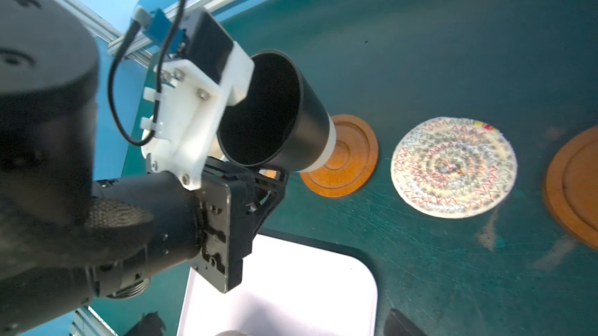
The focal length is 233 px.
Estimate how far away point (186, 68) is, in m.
0.119
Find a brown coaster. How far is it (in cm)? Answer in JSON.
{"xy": [354, 158], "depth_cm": 30.7}
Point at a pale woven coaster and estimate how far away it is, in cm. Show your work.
Location: (453, 166)
Edges: (449, 218), (458, 118)
Apparent size = √((458 - 449)² + (218 - 118)²) = 100 px
Actual size ≈ 10.4 cm
Distance from the camera = focal length · actual size / apparent size = 233 · 10.4 / 100 = 24.2 cm
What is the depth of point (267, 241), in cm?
36.0
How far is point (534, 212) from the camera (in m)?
0.213
